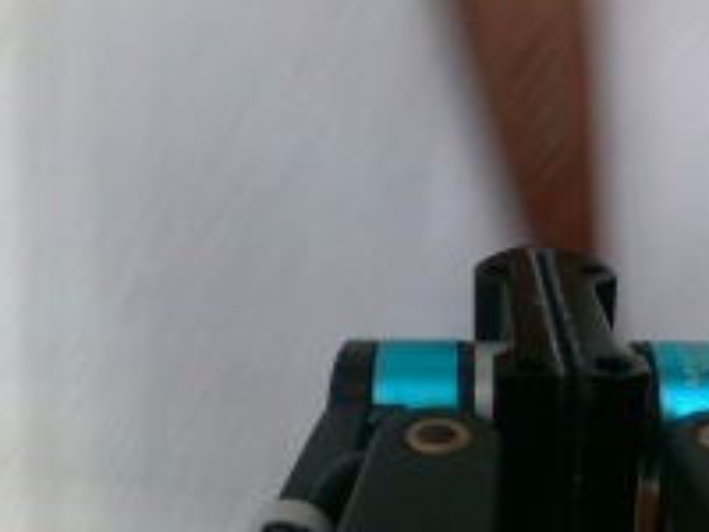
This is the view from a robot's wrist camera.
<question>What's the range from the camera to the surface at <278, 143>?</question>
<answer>13.4 centimetres</answer>
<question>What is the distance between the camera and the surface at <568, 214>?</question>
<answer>12.6 centimetres</answer>
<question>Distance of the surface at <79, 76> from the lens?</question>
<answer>13.6 centimetres</answer>
